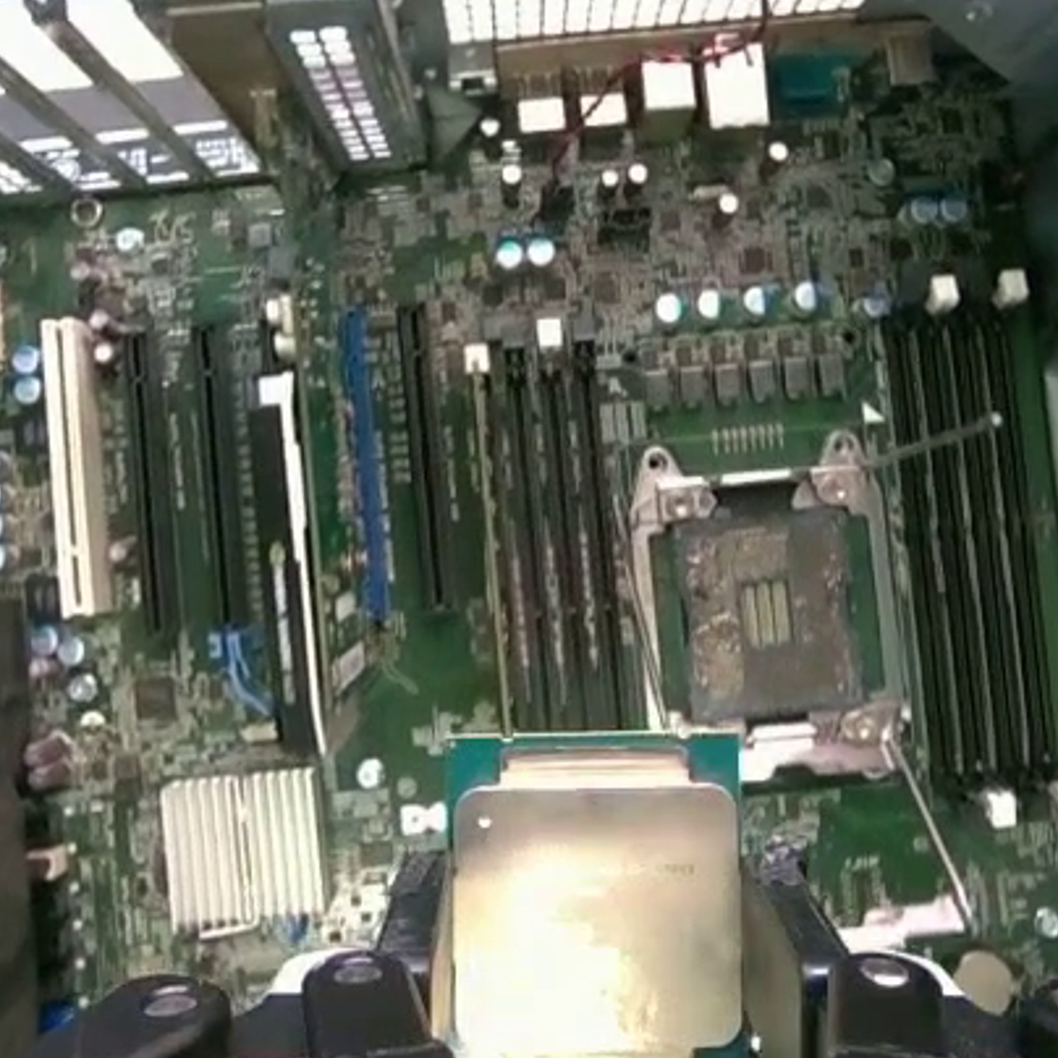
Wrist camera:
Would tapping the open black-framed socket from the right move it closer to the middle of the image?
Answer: yes
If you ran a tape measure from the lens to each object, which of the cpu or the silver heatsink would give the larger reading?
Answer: the silver heatsink
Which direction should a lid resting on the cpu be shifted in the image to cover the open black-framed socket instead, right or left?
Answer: right
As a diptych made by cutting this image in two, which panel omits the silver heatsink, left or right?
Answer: right
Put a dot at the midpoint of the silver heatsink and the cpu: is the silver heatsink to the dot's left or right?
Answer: left
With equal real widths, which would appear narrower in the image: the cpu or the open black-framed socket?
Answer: the open black-framed socket
